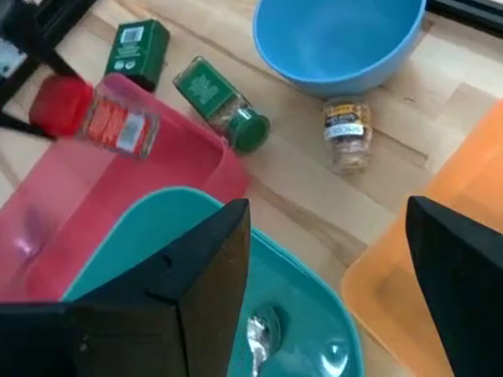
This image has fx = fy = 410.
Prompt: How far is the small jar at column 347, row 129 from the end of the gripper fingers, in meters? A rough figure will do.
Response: around 0.23 m

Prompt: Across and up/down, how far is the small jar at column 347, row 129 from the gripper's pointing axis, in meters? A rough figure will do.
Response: right 0.03 m / down 0.04 m

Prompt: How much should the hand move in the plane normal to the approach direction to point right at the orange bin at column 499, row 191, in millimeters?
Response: right 144 mm / down 82 mm

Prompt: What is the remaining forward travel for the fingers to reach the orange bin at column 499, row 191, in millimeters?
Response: around 185 mm

